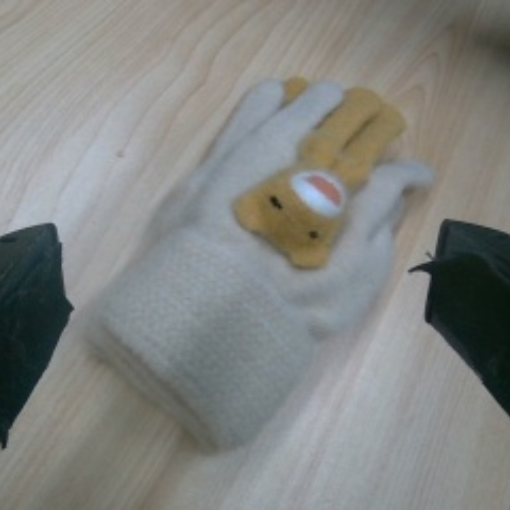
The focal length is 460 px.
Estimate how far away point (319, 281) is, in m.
0.176
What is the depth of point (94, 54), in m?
0.254
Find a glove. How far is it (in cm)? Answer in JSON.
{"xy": [209, 319], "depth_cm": 16.7}
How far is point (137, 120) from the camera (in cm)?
24.0
